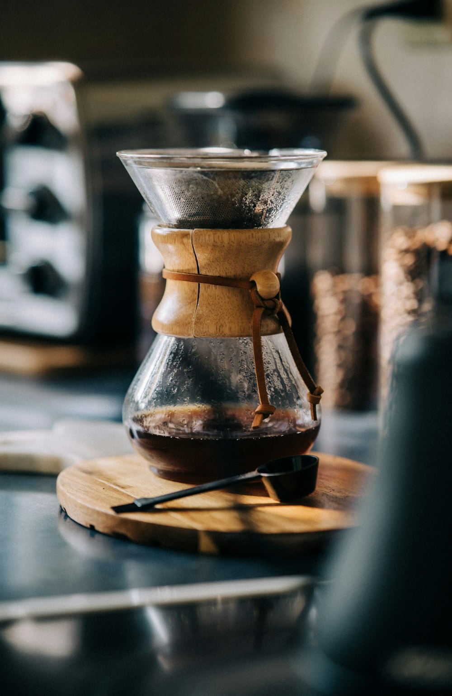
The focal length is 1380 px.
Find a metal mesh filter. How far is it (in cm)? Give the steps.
Pixel: (221, 191)
Endpoints: (138, 189), (301, 192)
Size in pixels = sqrt((301 - 138)^2 + (192 - 189)^2) = 163 px
Actual size: about 9.8 cm
Depth = focal length * actual size / size in pixels = 1380 * 9.8 / 163 = 83.0 cm
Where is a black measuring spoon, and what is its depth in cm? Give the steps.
Pixel: (271, 475)
Endpoints: (111, 509), (316, 471)
Size in pixels = sqrt((316 - 111)^2 + (509 - 471)^2) = 208 px
Actual size: about 12.5 cm
Depth = focal length * actual size / size in pixels = 1380 * 12.5 / 208 = 82.9 cm
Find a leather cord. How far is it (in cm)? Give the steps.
Pixel: (257, 338)
Endpoints: (218, 276), (314, 419)
Size in pixels = sqrt((314 - 218)^2 + (419 - 276)^2) = 172 px
Actual size: about 10.4 cm
Depth = focal length * actual size / size in pixels = 1380 * 10.4 / 172 = 83.4 cm
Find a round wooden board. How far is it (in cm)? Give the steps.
Pixel: (209, 508)
Endpoints: (59, 500), (355, 516)
Size in pixels = sqrt((355 - 59)^2 + (516 - 500)^2) = 296 px
Actual size: about 17.4 cm
Depth = focal length * actual size / size in pixels = 1380 * 17.4 / 296 = 81.1 cm
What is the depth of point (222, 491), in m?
0.846
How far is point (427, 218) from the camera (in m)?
1.216
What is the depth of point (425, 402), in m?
0.638
